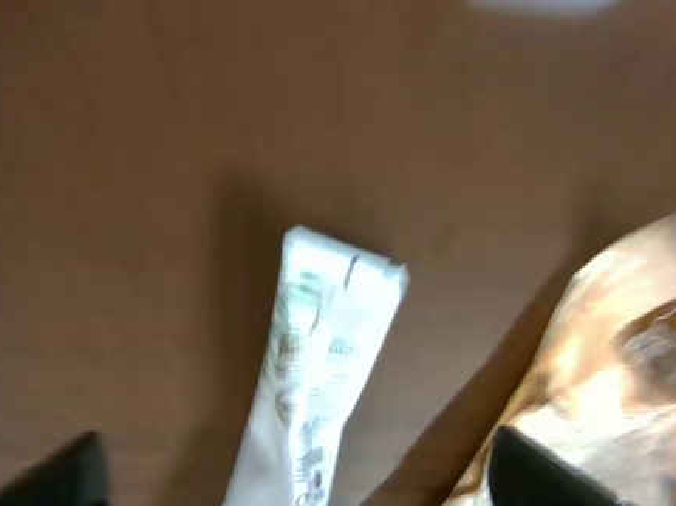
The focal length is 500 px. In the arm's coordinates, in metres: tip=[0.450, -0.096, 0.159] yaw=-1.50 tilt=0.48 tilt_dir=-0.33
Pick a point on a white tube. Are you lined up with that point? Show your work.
White tube: pixel (342, 285)
Going straight down, the gripper lands at: (233, 340)
Error right in the image: about 0.049 m
Error up in the image: about 0.030 m
Image right, in the arm's axes = (cos(yaw), sin(yaw)) = (cos(-1.50), sin(-1.50)) = (0.071, -0.997)
Image up, in the arm's axes = (-sin(yaw), cos(yaw)) = (0.997, 0.071)
Move = error right * image right + error up * image up = 0.049 * (0.071, -0.997) + 0.030 * (0.997, 0.071) = (0.033, -0.047) m
Goal = tip + move = (0.450, -0.096) + (0.033, -0.047) = (0.483, -0.143) m
Distance to move = sqrt(0.033^2 + (-0.047)^2) = 0.057 m
Lined up (within 0.02 m)? 0.057 >= 0.02, so no
